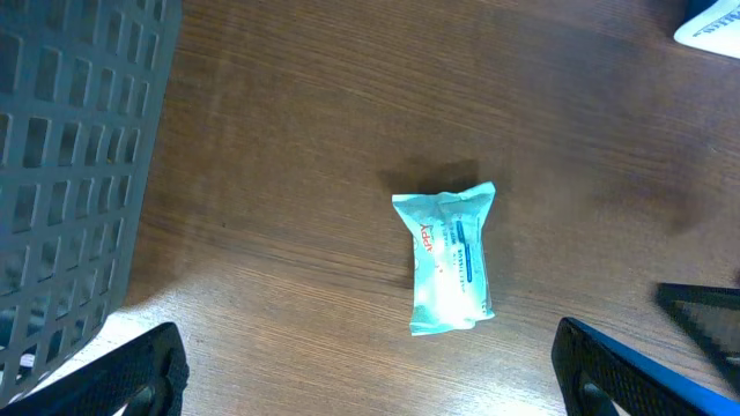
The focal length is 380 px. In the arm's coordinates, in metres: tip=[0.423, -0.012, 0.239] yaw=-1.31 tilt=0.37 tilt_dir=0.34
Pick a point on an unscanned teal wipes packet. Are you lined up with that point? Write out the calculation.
Unscanned teal wipes packet: at (443, 217)
Going straight down, the gripper lands at: (379, 222)
Gap right in the image ≈ 0.053 m
Gap up in the image ≈ 0.009 m
Image right, in the arm's axes = (cos(yaw), sin(yaw)) = (cos(-1.31), sin(-1.31)) = (0.258, -0.966)
Image up, in the arm's axes = (-sin(yaw), cos(yaw)) = (0.966, 0.258)
Move = gap right × image right + gap up × image up = 0.053 × (0.258, -0.966) + 0.009 × (0.966, 0.258) = (0.022, -0.049) m
Target = tip + move = (0.423, -0.012) + (0.022, -0.049) = (0.445, -0.061) m
Length of the move = √(0.022² + (-0.049)²) = 0.054 m
Lined up (within 0.02 m)? 0.054 ≥ 0.02, so no
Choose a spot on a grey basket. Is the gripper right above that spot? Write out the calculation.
Grey basket: at (86, 47)
Going straight down, the gripper lands at: (379, 222)
Gap right in the image ≈ -0.174 m
Gap up in the image ≈ 0.117 m
Image right, in the arm's axes = (cos(yaw), sin(yaw)) = (cos(-1.31), sin(-1.31)) = (0.258, -0.966)
Image up, in the arm's axes = (-sin(yaw), cos(yaw)) = (0.966, 0.258)
Move = gap right × image right + gap up × image up = -0.174 × (0.258, -0.966) + 0.117 × (0.966, 0.258) = (0.068, 0.198) m
Target = tip + move = (0.423, -0.012) + (0.068, 0.198) = (0.491, 0.186) m
Length of the move = √(0.068² + 0.198²) = 0.209 m
Lined up (within 0.02 m)? 0.209 ≥ 0.02, so no
